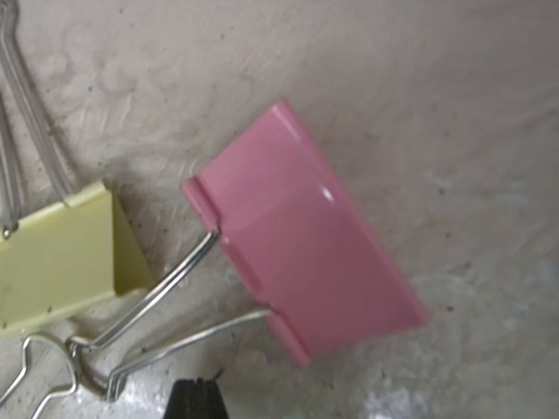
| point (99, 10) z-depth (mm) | 93 |
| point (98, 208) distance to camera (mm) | 87 |
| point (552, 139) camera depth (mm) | 101 |
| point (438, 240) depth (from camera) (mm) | 102 |
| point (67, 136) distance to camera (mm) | 95 |
